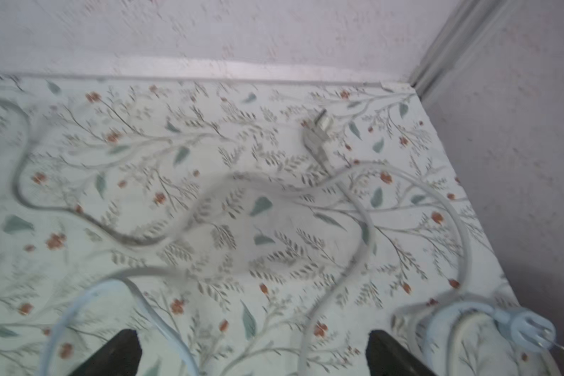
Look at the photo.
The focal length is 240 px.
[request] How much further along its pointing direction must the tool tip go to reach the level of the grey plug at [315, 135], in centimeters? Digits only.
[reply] 28.5
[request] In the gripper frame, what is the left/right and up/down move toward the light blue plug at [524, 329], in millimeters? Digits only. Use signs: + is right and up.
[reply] (259, -111)
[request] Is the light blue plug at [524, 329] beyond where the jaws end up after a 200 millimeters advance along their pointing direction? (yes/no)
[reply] no
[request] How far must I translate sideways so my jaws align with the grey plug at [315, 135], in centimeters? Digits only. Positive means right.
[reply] 8.6
